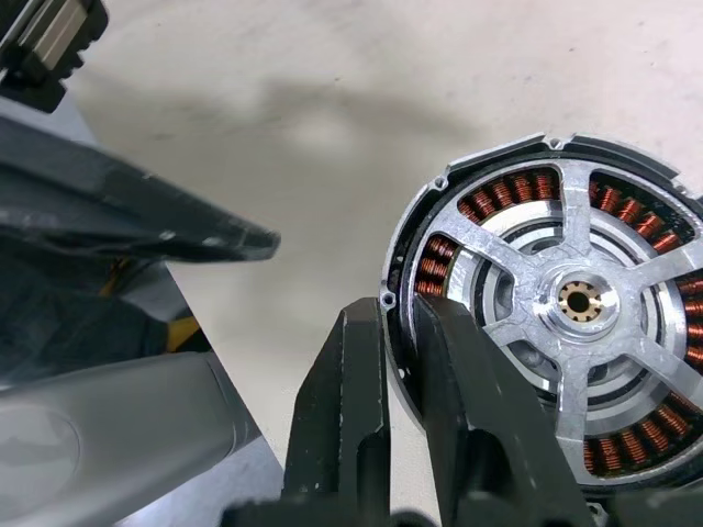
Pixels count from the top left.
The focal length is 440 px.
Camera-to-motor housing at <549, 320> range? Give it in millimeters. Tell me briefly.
It's about 91 mm away.

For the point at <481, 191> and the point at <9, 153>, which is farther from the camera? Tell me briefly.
The more distant is the point at <481, 191>.

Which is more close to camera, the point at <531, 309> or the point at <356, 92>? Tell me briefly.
The point at <531, 309>, I think.

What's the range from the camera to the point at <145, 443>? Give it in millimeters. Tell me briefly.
Close to 252 mm.

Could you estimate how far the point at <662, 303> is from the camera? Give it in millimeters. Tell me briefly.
The point at <662, 303> sits about 95 mm away.

